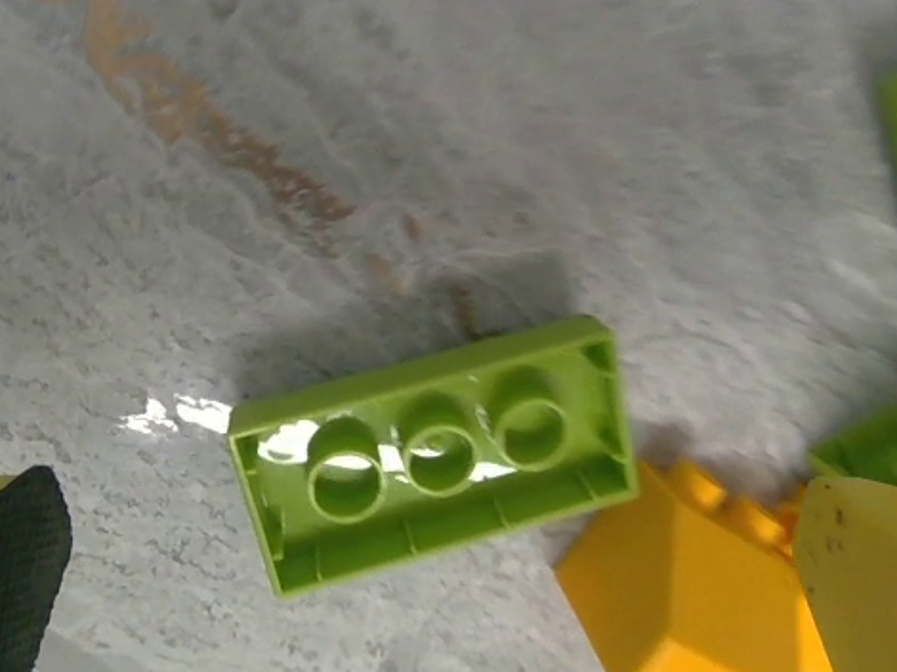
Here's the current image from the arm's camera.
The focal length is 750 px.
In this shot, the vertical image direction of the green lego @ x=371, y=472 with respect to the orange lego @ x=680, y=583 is up.
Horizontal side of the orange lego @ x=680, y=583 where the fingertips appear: left
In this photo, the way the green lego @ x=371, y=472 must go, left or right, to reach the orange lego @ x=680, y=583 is right.
